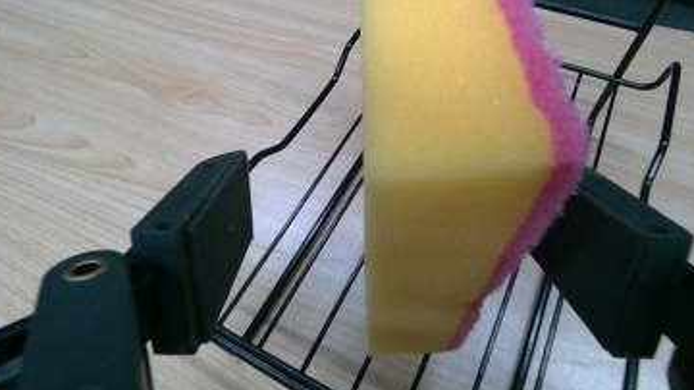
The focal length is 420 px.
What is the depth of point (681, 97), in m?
0.248
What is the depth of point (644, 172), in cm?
21.9
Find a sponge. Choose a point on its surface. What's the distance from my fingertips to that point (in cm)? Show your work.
Where the fingertips would meet: pixel (387, 190), depth: about 11.2 cm
Sponge: pixel (475, 134), depth: about 5.8 cm
Forward = object depth - fingertip depth = 5.8 - 11.2 = -5.4 cm
Right of the fingertips: about 0.8 cm
Down from the fingertips: about -1.1 cm
Distance = sqrt(forward^2 + right^2 + down^2) = sqrt((-5.4)^2 + 0.8^2 + (-1.1)^2) = 5.6 cm
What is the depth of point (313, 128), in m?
0.252
